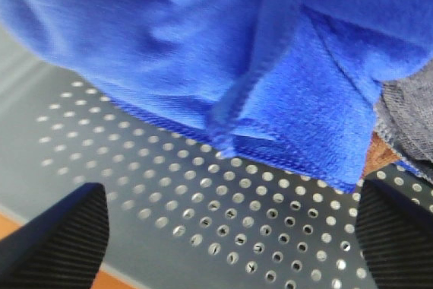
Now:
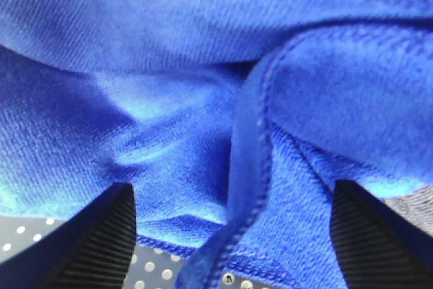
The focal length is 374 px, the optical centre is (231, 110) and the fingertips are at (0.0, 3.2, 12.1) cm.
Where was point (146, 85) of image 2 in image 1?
out of view
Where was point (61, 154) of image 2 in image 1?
[110, 12]
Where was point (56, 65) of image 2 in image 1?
out of view
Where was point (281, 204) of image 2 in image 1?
[293, 82]
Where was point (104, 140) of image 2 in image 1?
[144, 10]
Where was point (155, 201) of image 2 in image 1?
[180, 78]
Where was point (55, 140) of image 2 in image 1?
out of view
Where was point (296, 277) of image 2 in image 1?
[300, 146]
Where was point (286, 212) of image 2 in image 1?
[297, 90]
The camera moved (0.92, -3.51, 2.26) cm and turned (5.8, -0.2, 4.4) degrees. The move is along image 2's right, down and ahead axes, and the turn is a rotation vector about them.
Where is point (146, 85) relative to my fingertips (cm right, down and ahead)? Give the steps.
In image 1: out of view, so can't triangulate
Depth by eye ≈ 14.2 cm
Right of the camera = (x − centre x) × depth / focal length = (146 − 231) × 14.2 / 374 = -3.2 cm
Down from the camera = (y − centre y) × depth / focal length = (85 − 110) × 14.2 / 374 = -0.9 cm
Offset = (right, down, depth) − fingertips = (-3.2, -0.9, 14.2) − (0.0, 3.2, 12.1) = (-3.2, -4.1, 2.1) cm
If I closed now, would that point be between the fingertips? no
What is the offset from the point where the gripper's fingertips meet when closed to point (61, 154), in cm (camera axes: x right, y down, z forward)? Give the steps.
In image 1: (110, 12)
Lens distortion: small
With the camera's turn undone = (110, 12) rotated by (-5.8, 0.2, -4.4) degrees = (108, 61)
Disparity in y = 61 − 154 = -93 px
Pixels from centre = 61 − 110 = -49 px
Depth = (focal length × move down − pixels from centre × move ahead) / disparity = (374 × (-3.51) − (-49) × 2.26) / (-93) = (-1312.74 − (-110.74)) / (-93) = -1202 / (-93) = 12.9 cm
Right of the camera = (x − centre x) × depth / focal length = (61 − 231) × 12.9 / 374 = -5.9 cm
Down from the camera = (y − centre y) × depth / focal length = (154 − 110) × 12.9 / 374 = 1.5 cm
Offset = (right, down, depth) − fingertips = (-5.9, 1.5, 12.9) − (0.0, 3.2, 12.1) = (-5.9, -1.7, 0.8) cm
If I closed now, would that point be between the fingertips? no
